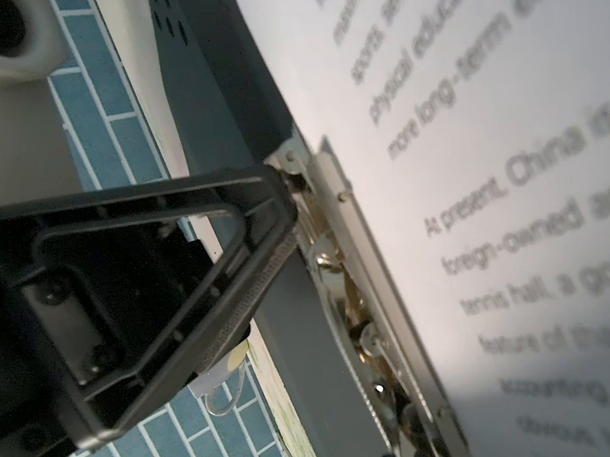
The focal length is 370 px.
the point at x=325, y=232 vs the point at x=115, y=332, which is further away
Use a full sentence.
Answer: As for the point at x=325, y=232 and the point at x=115, y=332, the farther away is the point at x=115, y=332.
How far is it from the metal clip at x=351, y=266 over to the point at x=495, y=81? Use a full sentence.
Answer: The distance of the metal clip at x=351, y=266 from the point at x=495, y=81 is about 2.2 inches.
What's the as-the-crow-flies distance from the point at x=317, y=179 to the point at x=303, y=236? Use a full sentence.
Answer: The direct distance between the point at x=317, y=179 and the point at x=303, y=236 works out to 0.7 inches.
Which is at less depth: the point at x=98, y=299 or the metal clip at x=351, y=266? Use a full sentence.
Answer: Of the point at x=98, y=299 and the metal clip at x=351, y=266, the camera is closer to the metal clip at x=351, y=266.
